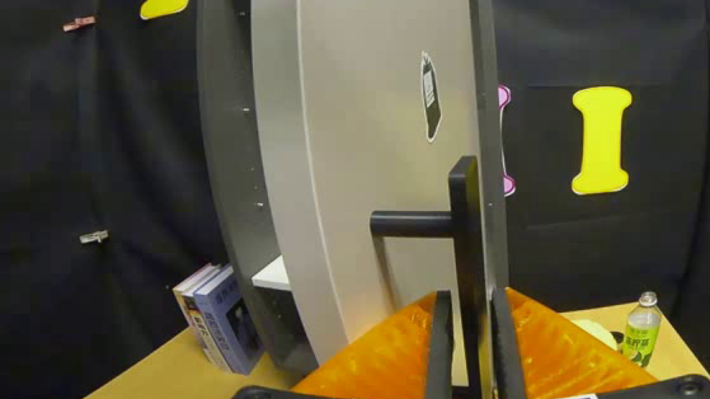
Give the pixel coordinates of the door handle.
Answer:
(468,266)

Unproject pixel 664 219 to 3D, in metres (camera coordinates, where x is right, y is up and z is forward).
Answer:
(0.775, -0.100, 0.859)

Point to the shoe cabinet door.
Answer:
(349, 62)

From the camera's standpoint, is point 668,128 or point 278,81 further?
point 668,128

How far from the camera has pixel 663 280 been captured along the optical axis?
0.914 m

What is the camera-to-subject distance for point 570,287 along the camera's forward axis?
986mm

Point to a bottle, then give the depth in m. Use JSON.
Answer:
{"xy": [642, 329], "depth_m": 0.566}

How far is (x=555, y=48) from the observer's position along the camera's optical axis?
0.800m

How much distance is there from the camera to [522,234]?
96.5cm

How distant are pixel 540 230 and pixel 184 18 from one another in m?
1.104

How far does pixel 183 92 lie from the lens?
0.988 m

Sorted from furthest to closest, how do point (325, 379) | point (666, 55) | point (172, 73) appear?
point (172, 73) → point (666, 55) → point (325, 379)

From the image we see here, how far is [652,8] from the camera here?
695 millimetres

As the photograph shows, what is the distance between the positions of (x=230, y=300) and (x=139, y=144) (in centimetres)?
58.9

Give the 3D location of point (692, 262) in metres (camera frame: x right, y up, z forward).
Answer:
(0.946, -0.276, 0.920)

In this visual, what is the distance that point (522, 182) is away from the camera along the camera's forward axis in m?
0.922

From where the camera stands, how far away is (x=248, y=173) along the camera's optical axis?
60.6 cm

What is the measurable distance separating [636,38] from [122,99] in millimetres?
1374

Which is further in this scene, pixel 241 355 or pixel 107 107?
pixel 107 107

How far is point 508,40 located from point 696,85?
507 millimetres
